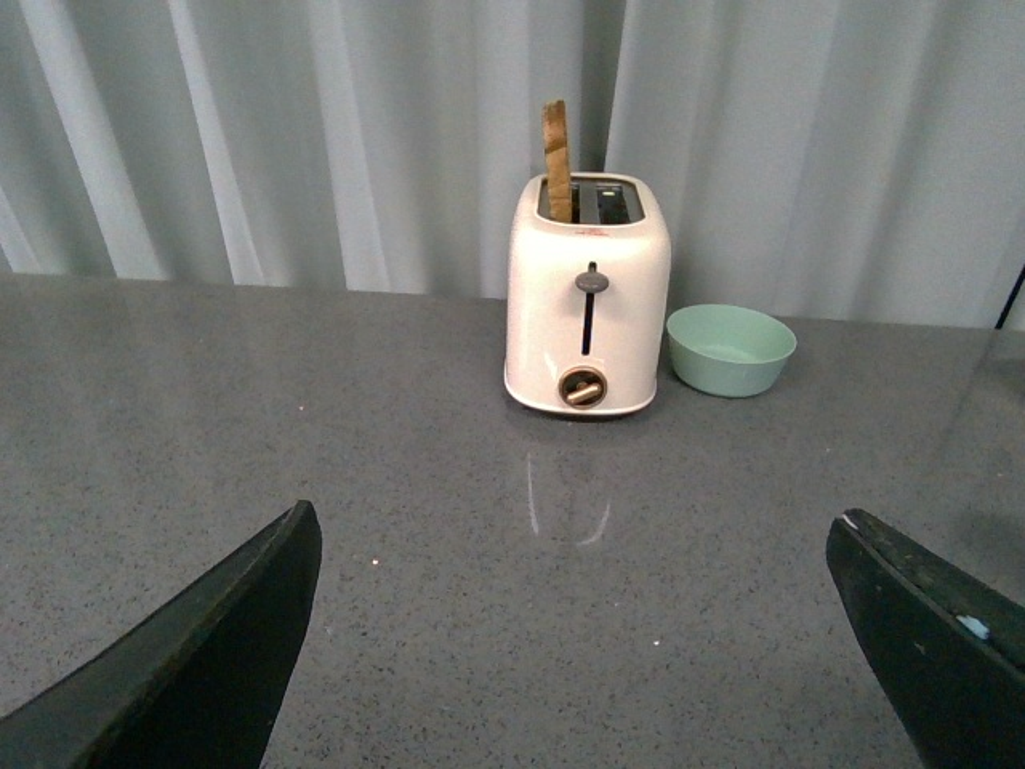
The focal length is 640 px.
Side to side, the width of the cream toaster is about 12.3 centimeters.
